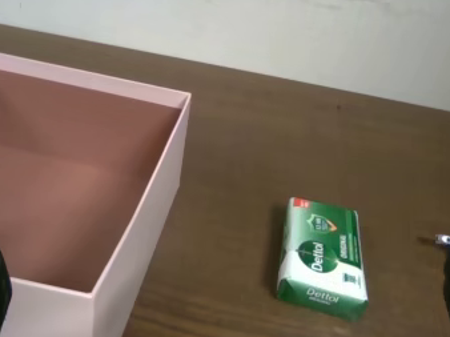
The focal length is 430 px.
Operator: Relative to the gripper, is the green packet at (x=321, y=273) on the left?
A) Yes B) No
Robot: B)
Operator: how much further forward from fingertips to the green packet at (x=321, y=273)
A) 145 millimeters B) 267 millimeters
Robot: A)
